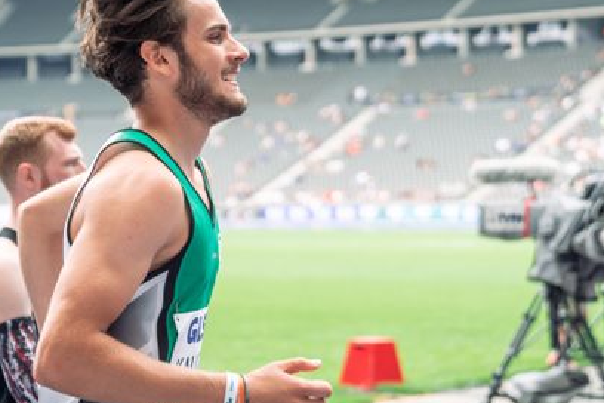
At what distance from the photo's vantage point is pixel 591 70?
45277 mm

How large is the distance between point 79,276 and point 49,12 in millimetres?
56824

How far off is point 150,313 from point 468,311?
14.2 metres

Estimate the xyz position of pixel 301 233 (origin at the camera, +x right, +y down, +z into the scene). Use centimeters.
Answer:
(-2, 93, 3683)

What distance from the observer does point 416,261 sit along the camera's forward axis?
985 inches

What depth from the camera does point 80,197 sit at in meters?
2.07

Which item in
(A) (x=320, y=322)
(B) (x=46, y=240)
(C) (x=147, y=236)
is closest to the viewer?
(C) (x=147, y=236)

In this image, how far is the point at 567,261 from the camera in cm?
763

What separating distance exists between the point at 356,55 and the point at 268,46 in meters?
4.02

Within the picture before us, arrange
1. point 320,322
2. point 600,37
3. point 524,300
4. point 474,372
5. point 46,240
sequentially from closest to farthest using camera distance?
point 46,240
point 474,372
point 320,322
point 524,300
point 600,37

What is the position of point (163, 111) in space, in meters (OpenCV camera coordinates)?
(-0.24, -0.16, 2.18)

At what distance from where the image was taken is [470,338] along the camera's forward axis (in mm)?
13279

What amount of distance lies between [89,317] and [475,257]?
24764 millimetres

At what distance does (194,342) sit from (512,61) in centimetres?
4714

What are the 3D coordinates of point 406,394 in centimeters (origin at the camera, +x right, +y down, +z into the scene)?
(79, 146, 955)

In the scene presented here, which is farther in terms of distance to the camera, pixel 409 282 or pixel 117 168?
pixel 409 282

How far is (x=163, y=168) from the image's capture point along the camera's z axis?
2.06 meters

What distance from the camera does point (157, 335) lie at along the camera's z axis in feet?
6.78

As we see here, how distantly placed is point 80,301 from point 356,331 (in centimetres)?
1231

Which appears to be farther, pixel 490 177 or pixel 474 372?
pixel 474 372

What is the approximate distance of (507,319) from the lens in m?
15.2

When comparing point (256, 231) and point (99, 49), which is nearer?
point (99, 49)

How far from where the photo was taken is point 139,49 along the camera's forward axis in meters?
2.14
